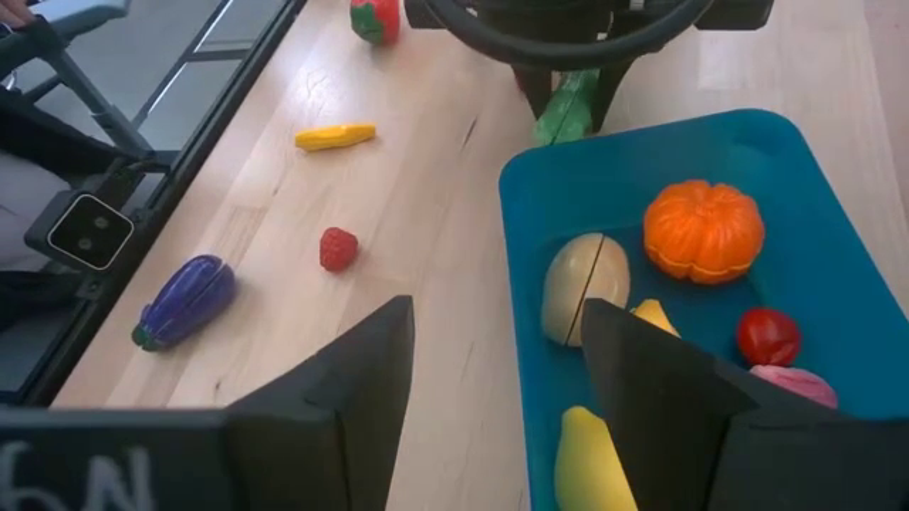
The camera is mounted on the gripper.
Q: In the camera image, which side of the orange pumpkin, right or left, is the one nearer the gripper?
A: left
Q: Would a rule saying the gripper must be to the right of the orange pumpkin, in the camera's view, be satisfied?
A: no
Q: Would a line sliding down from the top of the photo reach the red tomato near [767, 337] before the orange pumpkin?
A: no
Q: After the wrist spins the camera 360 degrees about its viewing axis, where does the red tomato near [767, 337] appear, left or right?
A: right
